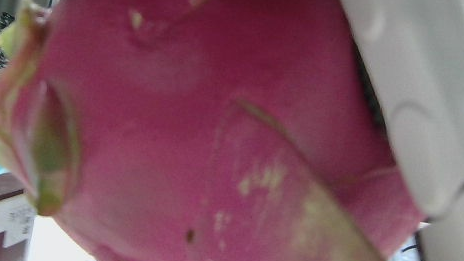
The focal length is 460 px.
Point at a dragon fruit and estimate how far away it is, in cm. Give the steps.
Position in the image: (180, 113)
Edges: (34, 202), (368, 105)
Size in the image = √((368 − 34)² + (202 − 105)²) = 348 px
Real size ≈ 7.0 cm
Depth = focal length × real size / size in the image = 460 × 7.0 / 348 = 9.3 cm
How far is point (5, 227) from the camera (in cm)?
59.0
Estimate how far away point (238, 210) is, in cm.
8.6
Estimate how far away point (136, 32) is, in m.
0.09
